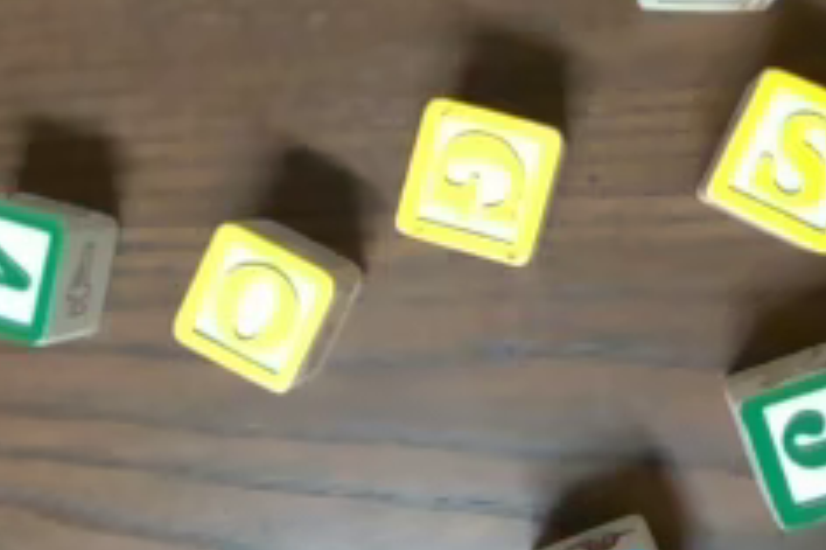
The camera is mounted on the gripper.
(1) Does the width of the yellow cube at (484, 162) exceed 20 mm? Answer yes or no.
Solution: yes
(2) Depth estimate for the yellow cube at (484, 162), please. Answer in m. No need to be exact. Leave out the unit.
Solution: 0.24
